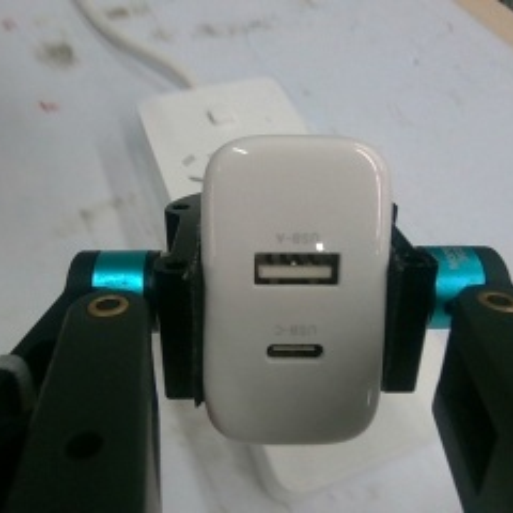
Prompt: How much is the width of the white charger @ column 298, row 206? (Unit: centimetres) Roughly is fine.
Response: About 3 centimetres.

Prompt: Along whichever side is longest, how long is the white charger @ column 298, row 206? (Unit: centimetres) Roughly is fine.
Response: About 6 centimetres.

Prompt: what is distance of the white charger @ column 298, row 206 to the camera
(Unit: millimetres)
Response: About 83 millimetres.

